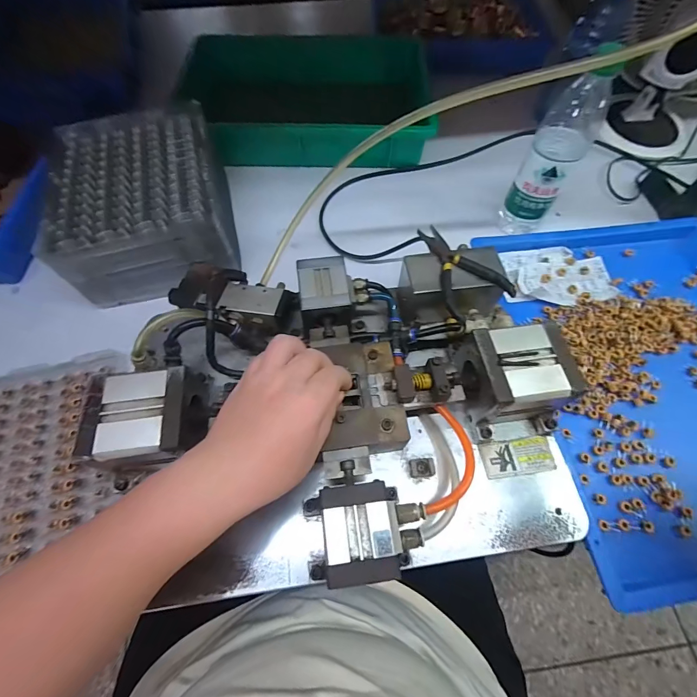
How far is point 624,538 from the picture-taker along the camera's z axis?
1.130ft

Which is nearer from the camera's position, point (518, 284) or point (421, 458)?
point (421, 458)

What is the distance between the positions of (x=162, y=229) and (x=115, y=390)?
8.09 inches

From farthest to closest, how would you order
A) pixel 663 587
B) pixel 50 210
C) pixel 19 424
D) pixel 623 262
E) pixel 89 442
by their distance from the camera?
1. pixel 623 262
2. pixel 50 210
3. pixel 19 424
4. pixel 663 587
5. pixel 89 442

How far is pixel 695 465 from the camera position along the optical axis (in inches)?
14.99

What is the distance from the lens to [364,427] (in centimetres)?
31.2

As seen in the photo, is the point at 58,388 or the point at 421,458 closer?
the point at 421,458

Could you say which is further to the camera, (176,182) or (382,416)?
(176,182)

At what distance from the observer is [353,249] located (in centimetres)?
52.1

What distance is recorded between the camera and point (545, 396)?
0.303 metres

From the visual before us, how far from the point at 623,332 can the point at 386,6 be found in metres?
0.811

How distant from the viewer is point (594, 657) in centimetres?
86.4

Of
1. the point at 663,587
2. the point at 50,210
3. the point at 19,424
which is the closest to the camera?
the point at 663,587

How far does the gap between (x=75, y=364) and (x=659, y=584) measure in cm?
65.0

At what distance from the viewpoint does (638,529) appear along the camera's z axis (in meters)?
0.349

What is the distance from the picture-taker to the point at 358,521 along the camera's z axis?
25.8 centimetres

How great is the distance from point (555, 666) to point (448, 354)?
974 mm

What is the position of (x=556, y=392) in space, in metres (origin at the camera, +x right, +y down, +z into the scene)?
(0.179, 0.038, 0.303)

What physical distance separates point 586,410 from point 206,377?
0.432m

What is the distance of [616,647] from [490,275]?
108.7cm

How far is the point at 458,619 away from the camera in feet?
1.539

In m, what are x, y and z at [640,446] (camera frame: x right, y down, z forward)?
(0.321, 0.108, 0.389)

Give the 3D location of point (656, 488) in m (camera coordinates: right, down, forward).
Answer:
(0.320, 0.146, 0.367)
